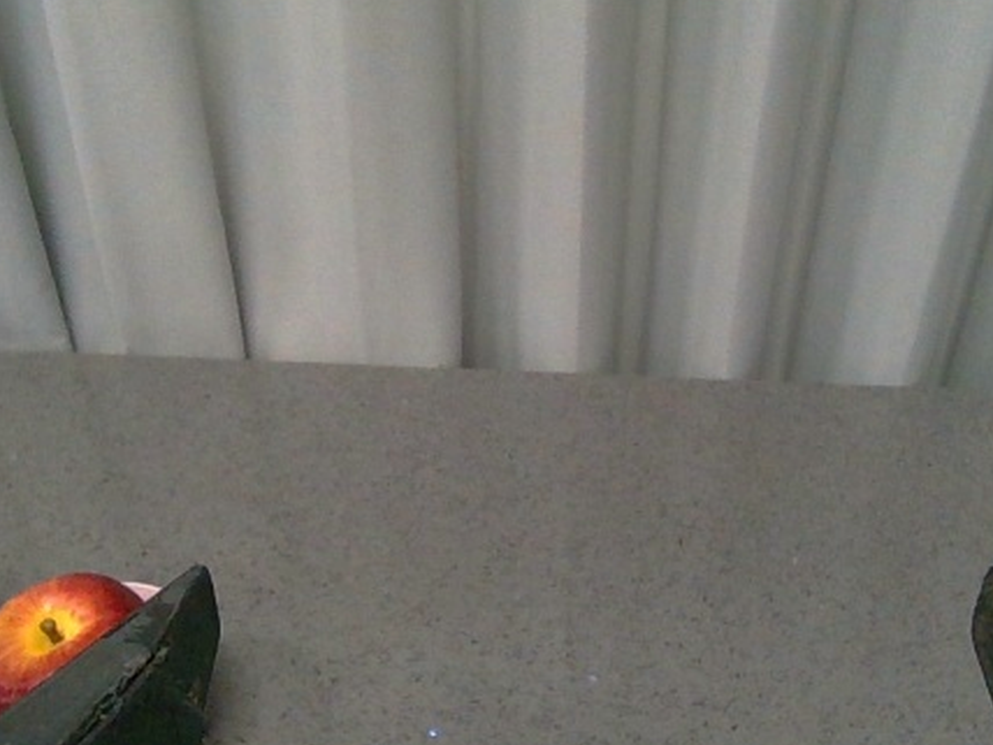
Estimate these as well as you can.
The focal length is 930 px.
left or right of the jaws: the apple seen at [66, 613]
That's left.
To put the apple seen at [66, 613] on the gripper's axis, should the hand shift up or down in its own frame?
The gripper should go down.
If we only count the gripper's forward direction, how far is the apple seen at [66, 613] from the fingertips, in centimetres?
Estimated 20.0 centimetres.
